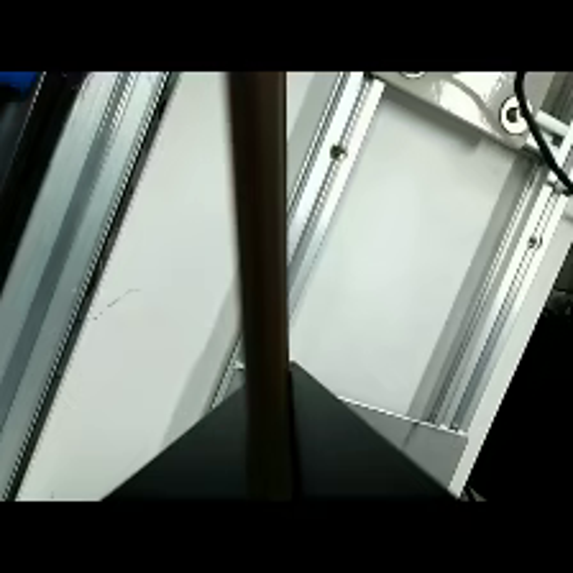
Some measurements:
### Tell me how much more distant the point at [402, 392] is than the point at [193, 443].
11.0 in

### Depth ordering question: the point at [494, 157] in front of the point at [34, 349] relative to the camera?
No

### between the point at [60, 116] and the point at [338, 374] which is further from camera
The point at [338, 374]

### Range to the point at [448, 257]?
13.5 in

